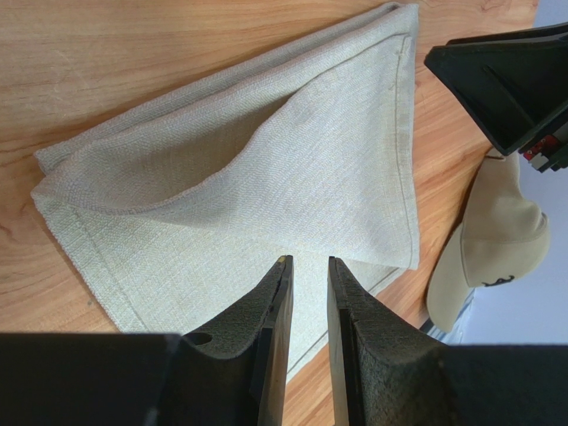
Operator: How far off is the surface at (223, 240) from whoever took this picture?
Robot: Roughly 0.216 metres.
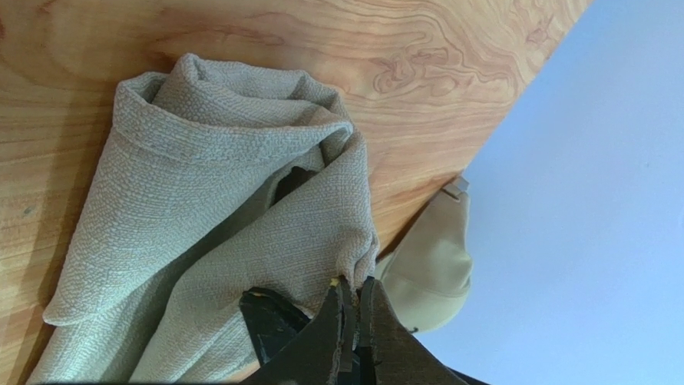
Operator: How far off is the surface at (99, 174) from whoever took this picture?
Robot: Roughly 0.122 metres.
